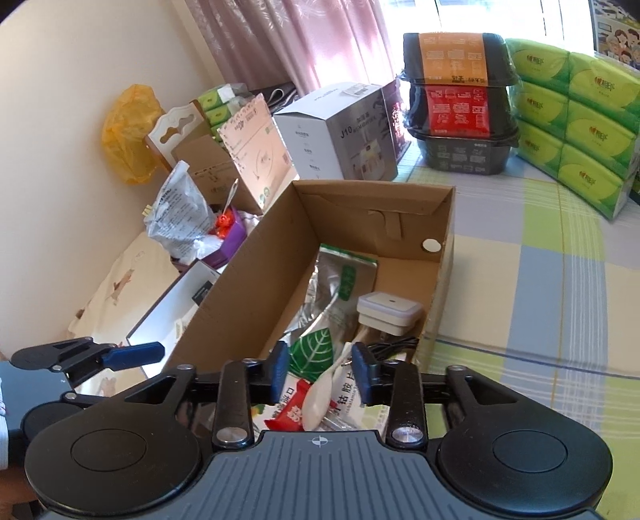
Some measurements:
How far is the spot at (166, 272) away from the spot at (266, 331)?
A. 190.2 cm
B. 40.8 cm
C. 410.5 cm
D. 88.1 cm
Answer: D
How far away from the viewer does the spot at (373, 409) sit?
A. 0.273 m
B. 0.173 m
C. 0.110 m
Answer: A
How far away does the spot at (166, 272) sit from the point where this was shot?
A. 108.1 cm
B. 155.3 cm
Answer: A
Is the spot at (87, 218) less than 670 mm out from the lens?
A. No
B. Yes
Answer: A
